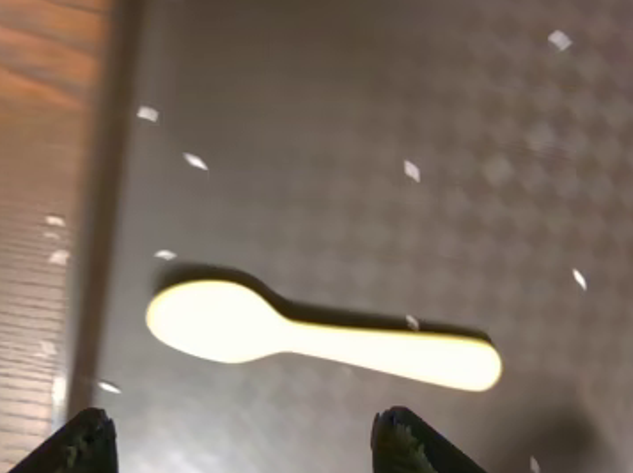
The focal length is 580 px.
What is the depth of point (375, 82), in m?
0.247
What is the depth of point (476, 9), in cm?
24.9
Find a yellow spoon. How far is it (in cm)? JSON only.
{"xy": [210, 316], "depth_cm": 24.1}
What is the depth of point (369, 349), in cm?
25.4
